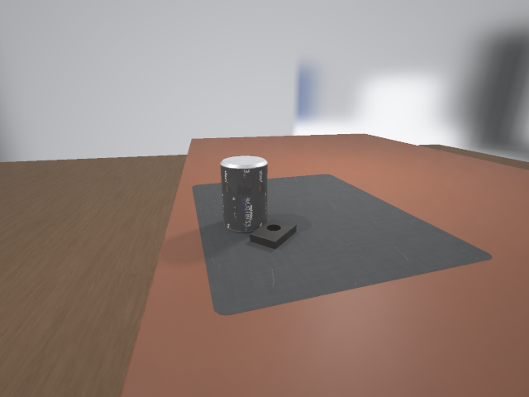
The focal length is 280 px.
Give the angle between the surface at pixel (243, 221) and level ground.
about 90°

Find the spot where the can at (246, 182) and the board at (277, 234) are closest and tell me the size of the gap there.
about 0.4 cm

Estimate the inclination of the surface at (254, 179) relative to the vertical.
about 0°

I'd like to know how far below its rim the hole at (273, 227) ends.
about 1.0 cm

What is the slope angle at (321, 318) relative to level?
about 0°

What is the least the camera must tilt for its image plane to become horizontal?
about 70°

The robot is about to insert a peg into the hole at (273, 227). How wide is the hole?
about 2.2 cm

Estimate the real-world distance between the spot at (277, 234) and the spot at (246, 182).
about 8.9 cm

